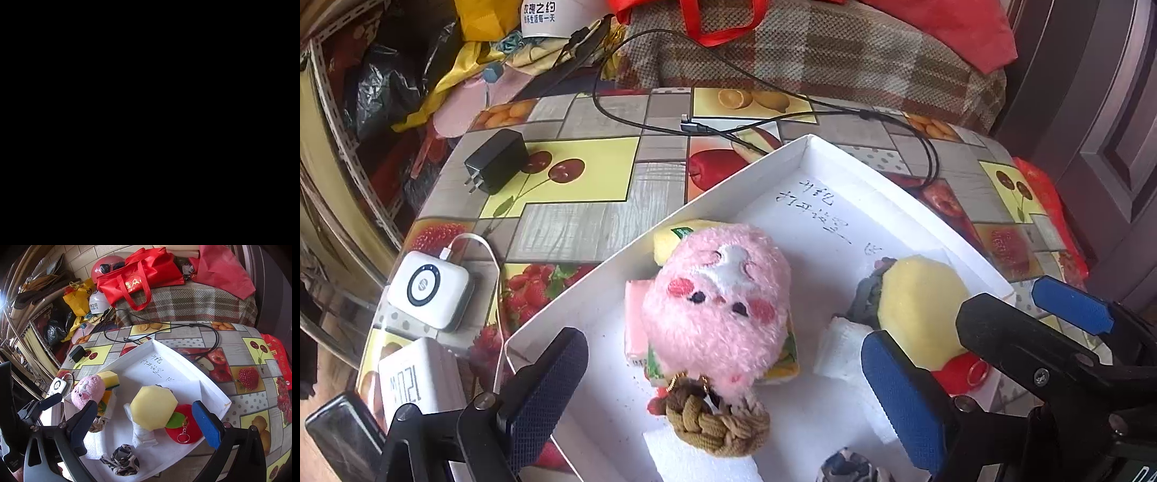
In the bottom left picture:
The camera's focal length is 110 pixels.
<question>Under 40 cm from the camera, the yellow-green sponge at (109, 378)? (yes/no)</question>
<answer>yes</answer>
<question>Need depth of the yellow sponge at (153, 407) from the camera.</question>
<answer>14.8 cm</answer>
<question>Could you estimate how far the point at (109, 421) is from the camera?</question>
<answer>21.7 cm</answer>
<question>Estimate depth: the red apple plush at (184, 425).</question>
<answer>14.0 cm</answer>
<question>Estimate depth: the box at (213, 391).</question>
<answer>18.0 cm</answer>
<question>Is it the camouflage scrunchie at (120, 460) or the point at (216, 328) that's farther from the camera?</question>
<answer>the point at (216, 328)</answer>
